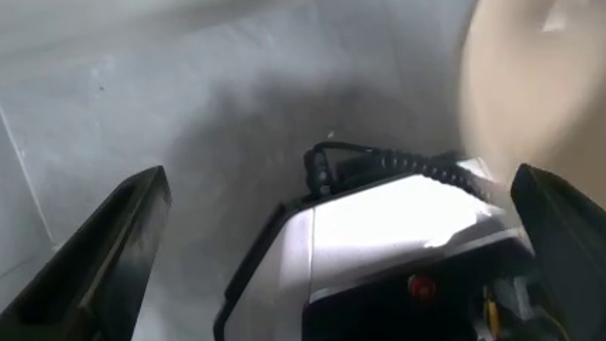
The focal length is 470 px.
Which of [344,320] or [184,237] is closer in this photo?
[344,320]

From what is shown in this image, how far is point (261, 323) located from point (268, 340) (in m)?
0.021

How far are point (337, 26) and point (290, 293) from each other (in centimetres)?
38.2

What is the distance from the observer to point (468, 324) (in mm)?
507

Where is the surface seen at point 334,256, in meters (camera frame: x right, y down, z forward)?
(0.033, 0.089, 0.477)

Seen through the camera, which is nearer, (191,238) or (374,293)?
(374,293)

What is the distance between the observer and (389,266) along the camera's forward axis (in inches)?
19.31

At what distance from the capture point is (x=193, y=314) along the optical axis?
0.705 m

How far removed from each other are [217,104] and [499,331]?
17.91 inches

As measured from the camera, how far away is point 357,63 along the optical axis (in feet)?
2.214

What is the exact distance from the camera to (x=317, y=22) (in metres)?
0.659

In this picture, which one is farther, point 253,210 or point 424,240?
point 253,210

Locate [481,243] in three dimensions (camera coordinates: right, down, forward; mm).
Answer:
(195, 80, 499)

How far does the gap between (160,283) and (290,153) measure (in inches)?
10.79

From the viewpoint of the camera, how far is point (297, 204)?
0.476 metres

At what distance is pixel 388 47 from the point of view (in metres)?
0.679

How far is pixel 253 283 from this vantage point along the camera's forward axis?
0.475 meters

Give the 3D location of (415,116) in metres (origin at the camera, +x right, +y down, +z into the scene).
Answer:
(0.169, -0.080, 0.699)

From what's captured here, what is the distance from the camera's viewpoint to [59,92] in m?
0.626

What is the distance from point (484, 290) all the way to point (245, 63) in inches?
16.58

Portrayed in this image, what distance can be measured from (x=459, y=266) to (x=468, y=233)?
3.8 centimetres
